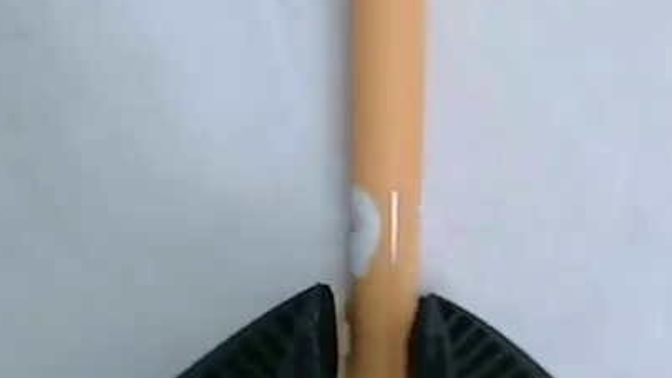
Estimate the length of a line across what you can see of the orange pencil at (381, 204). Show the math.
Real size ≈ 1.3 cm
Opposite edges: (352, 204), (420, 206)
Size in pixels = √((420 − 352)² + (206 − 204)²) = 68 px
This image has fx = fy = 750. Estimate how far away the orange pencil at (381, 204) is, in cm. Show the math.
Distance = focal length × real size ÷ size in pixels = 750 × 1.3 ÷ 68 = 14.3 cm
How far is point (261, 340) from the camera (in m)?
0.118
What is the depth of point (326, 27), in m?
0.144
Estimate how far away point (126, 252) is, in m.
0.151
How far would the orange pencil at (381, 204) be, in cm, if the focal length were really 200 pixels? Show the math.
Distance = focal length × real size ÷ size in pixels = 200 × 1.3 ÷ 68 = 3.8 cm
